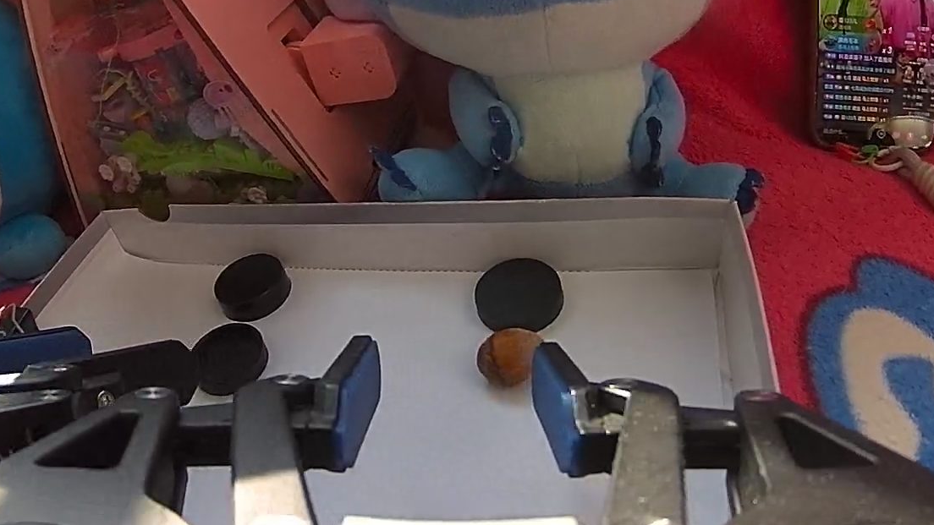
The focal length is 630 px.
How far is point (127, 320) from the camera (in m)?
0.26
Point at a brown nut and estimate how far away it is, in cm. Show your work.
Location: (504, 354)
Edges: (496, 385), (515, 328)
Span in the image = √((515 − 496)² + (385 − 328)²) = 60 px
Physical span ≈ 2.0 cm
Distance = focal length × physical span ÷ span in the image = 630 × 2.0 ÷ 60 = 21.0 cm
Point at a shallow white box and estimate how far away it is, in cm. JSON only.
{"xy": [660, 277], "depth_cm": 23.0}
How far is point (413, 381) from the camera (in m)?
0.22
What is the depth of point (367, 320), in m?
0.24
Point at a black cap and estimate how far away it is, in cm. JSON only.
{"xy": [250, 289], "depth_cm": 25.6}
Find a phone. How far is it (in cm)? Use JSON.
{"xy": [876, 64], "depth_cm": 26.2}
